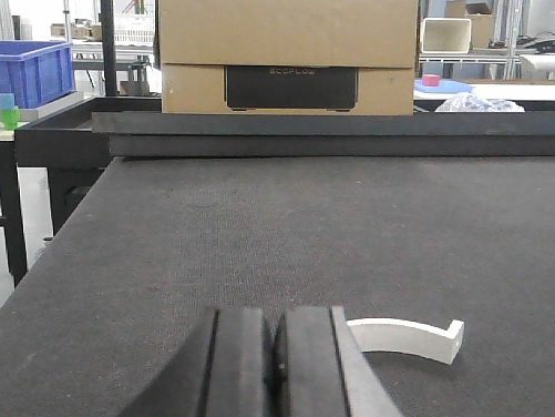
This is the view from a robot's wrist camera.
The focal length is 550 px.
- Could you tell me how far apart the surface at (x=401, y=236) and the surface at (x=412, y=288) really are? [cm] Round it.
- Around 13 centimeters.
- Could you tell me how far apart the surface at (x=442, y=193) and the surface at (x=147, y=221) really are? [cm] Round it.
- Around 42 centimeters.
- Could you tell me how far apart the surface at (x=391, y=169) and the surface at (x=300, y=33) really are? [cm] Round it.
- Around 28 centimeters.
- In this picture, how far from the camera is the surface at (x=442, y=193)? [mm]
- 798 millimeters or so.
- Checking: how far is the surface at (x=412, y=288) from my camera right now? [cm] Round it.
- The camera is 51 centimeters from the surface at (x=412, y=288).
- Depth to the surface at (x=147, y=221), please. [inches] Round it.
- Maybe 26 inches.
